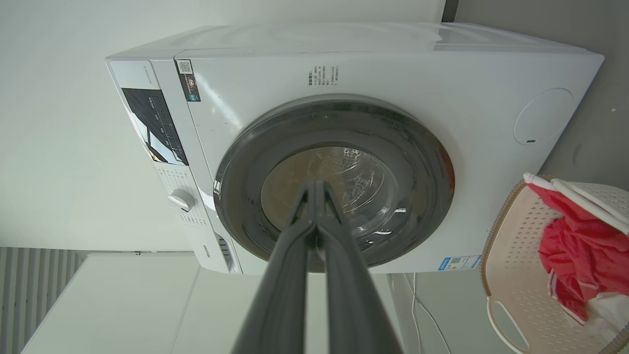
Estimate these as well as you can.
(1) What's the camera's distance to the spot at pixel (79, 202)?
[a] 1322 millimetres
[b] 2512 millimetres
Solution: [a]
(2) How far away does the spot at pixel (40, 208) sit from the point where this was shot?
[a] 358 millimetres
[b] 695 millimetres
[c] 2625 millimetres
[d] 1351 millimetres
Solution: [d]
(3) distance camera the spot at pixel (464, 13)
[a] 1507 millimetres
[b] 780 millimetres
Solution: [b]
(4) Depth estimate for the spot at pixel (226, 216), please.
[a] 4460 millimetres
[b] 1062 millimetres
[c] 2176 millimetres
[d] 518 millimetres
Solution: [d]
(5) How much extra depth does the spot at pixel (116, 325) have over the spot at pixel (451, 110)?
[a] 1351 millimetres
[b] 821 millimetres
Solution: [b]
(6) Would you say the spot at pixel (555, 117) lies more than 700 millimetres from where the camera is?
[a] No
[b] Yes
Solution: [a]
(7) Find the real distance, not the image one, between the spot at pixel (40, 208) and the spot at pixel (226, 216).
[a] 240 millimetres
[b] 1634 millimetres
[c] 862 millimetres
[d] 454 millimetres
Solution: [b]
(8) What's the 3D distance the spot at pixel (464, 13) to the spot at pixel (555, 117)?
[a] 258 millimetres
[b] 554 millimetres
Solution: [b]
